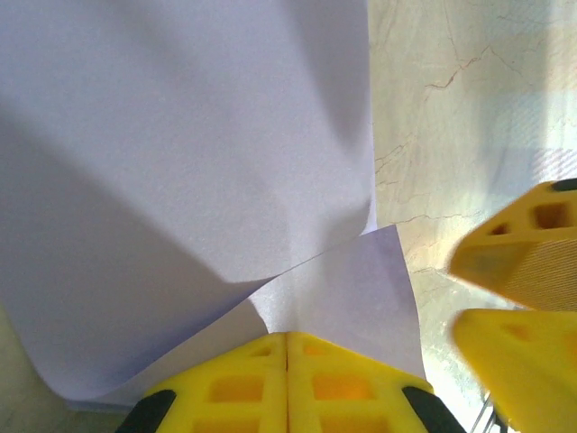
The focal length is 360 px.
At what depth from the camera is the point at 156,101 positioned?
0.06 m

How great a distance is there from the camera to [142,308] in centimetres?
6.6

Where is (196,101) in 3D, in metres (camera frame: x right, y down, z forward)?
(-0.017, -0.022, 0.068)

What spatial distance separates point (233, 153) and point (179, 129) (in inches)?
0.51

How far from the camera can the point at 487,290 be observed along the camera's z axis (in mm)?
120

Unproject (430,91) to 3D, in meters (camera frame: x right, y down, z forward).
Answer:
(0.056, -0.048, 0.133)

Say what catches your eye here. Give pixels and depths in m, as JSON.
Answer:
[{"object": "sheet", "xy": [180, 135], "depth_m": 0.066}]

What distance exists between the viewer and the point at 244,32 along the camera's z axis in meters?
0.07

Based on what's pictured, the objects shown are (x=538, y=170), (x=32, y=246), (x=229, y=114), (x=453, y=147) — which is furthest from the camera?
(x=538, y=170)

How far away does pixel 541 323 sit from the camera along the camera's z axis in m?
0.09

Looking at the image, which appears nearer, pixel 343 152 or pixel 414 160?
pixel 343 152

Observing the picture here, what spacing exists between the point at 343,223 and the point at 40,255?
7.7 cm

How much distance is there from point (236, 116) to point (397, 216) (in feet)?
0.26

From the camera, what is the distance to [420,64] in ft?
0.41

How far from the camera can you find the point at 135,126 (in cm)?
6.0

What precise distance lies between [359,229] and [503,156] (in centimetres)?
15.1

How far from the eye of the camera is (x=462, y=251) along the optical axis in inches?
4.35

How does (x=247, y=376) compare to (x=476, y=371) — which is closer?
(x=247, y=376)
